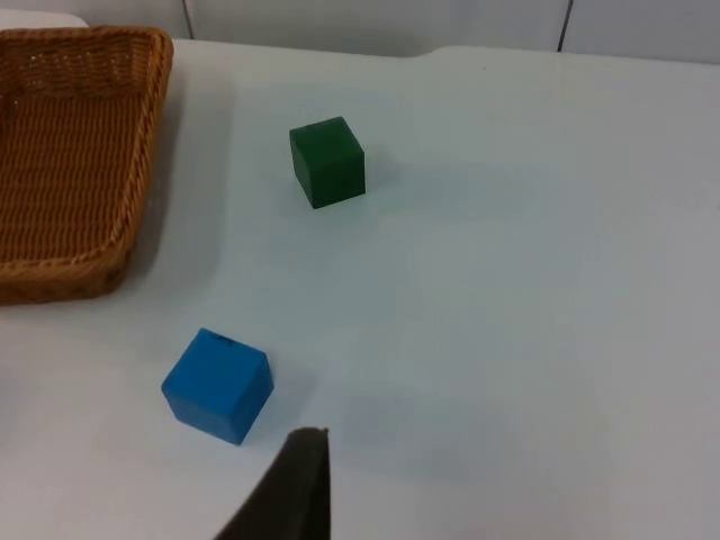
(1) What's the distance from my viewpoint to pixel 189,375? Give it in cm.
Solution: 43.9 cm.
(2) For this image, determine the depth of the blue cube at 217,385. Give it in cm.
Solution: 43.4 cm.
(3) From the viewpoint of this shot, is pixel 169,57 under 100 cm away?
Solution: Yes.
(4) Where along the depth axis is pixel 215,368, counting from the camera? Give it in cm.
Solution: 44.1 cm.
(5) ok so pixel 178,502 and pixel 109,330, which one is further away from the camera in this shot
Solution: Pixel 109,330.
